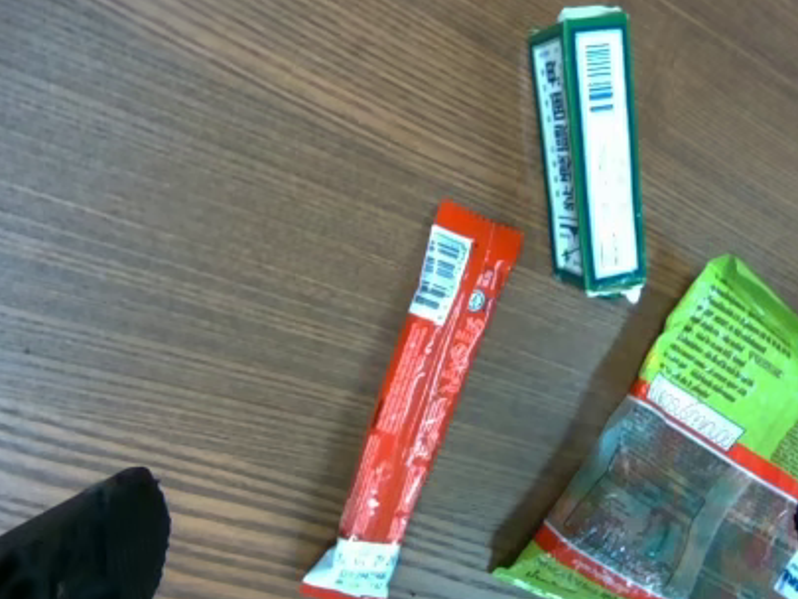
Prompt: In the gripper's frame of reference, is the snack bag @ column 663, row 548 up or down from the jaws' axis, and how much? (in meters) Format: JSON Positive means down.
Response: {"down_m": 0.151}

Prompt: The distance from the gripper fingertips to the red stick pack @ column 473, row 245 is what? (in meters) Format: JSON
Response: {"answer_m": 0.150}

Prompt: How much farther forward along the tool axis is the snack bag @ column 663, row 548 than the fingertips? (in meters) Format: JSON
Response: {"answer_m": 0.122}

